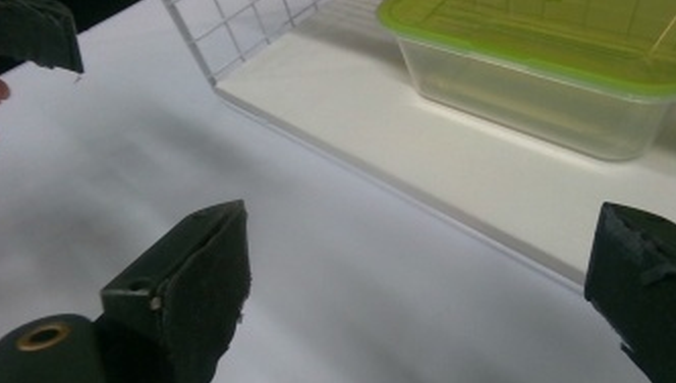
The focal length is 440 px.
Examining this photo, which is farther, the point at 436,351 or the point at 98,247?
the point at 98,247

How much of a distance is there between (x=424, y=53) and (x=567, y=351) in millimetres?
151

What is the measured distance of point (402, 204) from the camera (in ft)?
0.738

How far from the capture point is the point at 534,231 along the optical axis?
17.9cm

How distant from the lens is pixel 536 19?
0.254 meters

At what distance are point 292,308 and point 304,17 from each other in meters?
0.264

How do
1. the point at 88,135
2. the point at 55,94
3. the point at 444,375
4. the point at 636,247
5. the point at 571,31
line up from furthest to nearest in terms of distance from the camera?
the point at 55,94 > the point at 88,135 > the point at 571,31 > the point at 444,375 > the point at 636,247

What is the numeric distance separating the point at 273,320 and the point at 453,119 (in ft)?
0.451

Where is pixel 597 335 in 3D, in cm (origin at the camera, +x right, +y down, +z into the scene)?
(9.9, 5.5, 15.9)

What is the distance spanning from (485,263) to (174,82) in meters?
0.281

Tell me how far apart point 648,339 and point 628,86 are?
0.113 m

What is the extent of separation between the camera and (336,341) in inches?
7.27

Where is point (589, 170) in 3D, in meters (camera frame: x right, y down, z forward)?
(0.114, -0.010, 0.192)

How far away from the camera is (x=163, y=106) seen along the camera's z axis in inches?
13.39

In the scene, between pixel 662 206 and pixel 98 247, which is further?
pixel 98 247

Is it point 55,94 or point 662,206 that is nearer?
point 662,206

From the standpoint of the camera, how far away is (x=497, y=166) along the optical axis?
207mm

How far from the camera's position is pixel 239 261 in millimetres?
88

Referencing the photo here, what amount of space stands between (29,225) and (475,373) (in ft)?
0.896

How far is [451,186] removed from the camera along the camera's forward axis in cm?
20.6

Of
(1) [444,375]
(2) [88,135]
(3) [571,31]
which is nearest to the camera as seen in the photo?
(1) [444,375]

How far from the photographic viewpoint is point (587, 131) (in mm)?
186

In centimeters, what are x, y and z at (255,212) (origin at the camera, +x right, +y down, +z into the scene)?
(-4.4, 1.2, 24.6)
